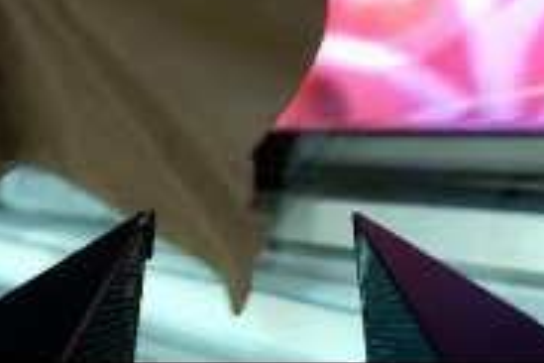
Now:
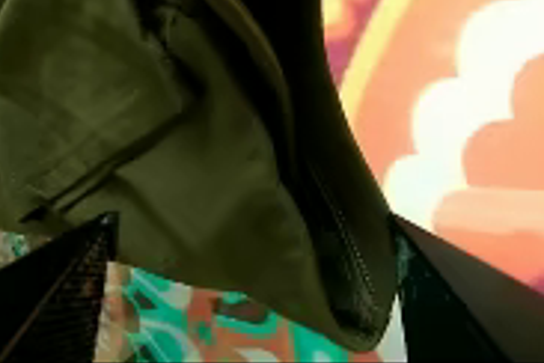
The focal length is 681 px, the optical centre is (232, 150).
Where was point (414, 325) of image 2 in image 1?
on the gripper
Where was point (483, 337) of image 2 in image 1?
on the gripper
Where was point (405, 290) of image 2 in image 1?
on the gripper
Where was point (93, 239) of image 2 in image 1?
on the gripper
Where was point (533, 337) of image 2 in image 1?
on the gripper
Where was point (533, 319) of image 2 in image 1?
on the gripper
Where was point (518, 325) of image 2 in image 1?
on the gripper
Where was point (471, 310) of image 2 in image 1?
on the gripper
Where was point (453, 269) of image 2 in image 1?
on the gripper
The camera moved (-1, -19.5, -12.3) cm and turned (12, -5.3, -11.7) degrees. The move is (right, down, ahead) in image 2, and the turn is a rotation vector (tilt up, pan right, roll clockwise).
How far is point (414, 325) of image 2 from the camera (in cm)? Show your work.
In image 1: it moves with the camera, so can't triangulate
Depth ≈ 14.9 cm
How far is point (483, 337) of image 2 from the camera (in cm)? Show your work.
In image 1: it moves with the camera, so can't triangulate
Depth ≈ 11.7 cm
